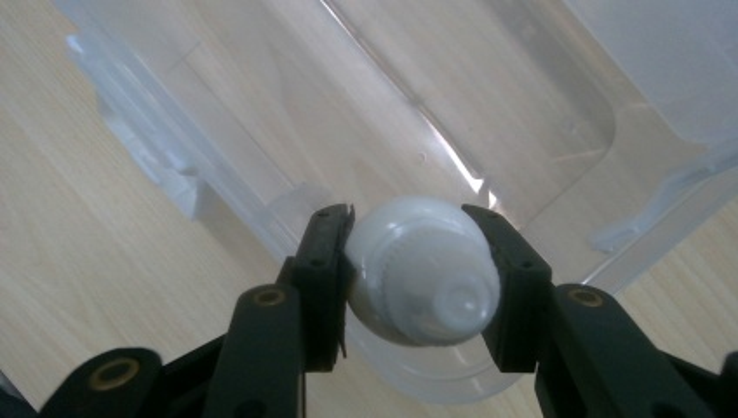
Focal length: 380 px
Operator: Can you estimate how wide the small white bottle actually is? Give it in cm. Round it.
Robot: 3
